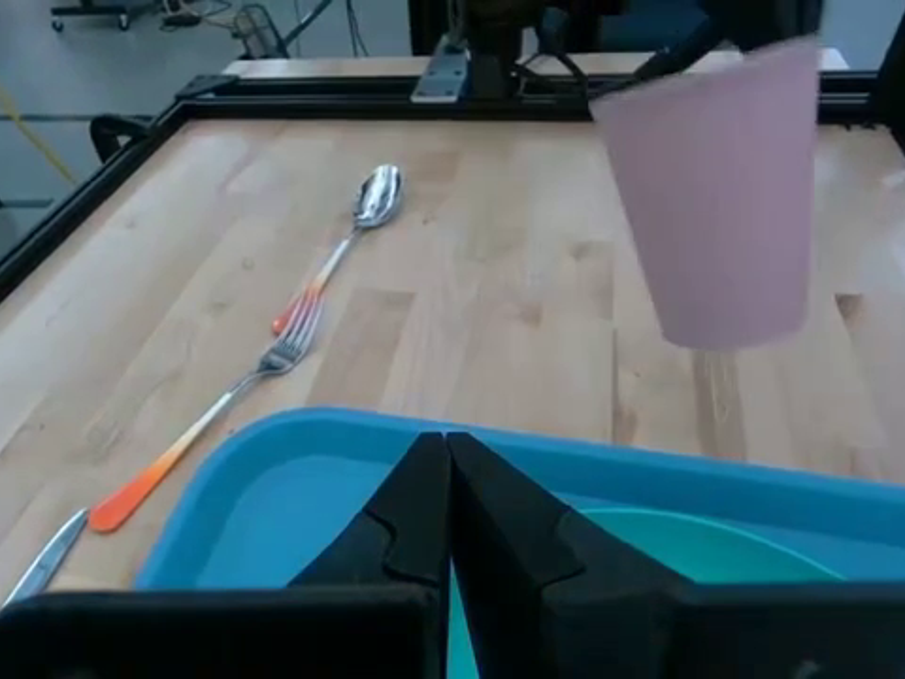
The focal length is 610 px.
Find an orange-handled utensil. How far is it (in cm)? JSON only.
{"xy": [287, 351], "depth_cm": 42.8}
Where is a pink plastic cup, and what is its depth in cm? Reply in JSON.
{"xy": [709, 132], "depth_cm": 21.4}
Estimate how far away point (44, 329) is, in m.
0.482
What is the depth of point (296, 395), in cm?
40.1
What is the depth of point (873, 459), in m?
0.319
